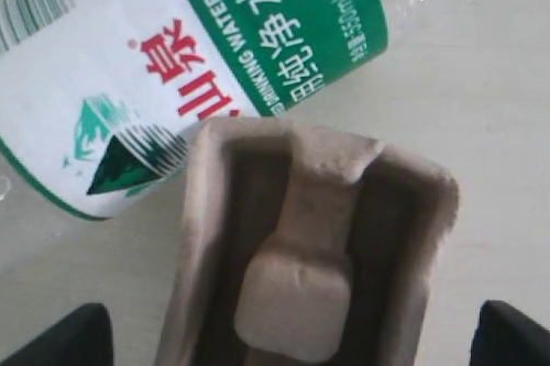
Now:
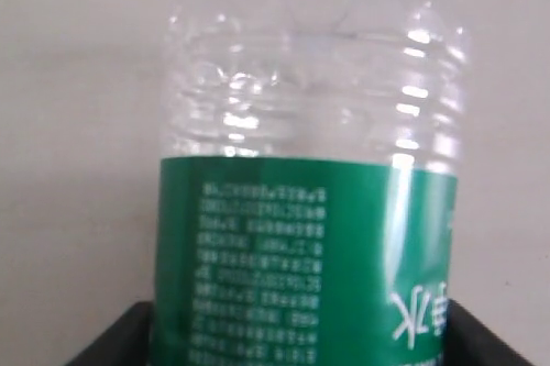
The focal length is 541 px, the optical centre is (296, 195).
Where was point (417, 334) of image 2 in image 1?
moved
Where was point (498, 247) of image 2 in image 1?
[489, 95]
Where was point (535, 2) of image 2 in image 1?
out of view
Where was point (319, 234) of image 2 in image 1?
out of view
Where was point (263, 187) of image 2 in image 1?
out of view
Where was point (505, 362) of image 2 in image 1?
on the gripper
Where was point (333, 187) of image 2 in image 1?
out of view
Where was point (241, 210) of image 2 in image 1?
out of view
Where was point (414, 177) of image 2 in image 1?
out of view
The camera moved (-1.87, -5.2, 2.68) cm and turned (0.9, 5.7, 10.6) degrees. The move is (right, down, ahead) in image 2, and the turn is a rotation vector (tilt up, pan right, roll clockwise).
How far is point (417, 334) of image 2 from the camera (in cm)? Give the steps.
Match in image 1: it moved, so can't triangulate
Depth ≈ 8.9 cm
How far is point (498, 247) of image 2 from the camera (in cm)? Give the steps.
Match in image 1: (489, 95)
Lens distortion: small
Corrected for the turn = (489, 95) rotated by (-0.9, -5.7, -10.6) degrees = (410, 79)
Parallax in y = 79 - 247 = -168 px
Pixels from centre = 79 - 195 = -116 px
Depth = (focal length * move down - pixels from centre * move ahead) / parallax = (541 * (-5.2) - (-116) * 2.68) / (-168) = (-2813.2 - (-310.88)) / (-168) = -2502.32 / (-168) = 14.9 cm
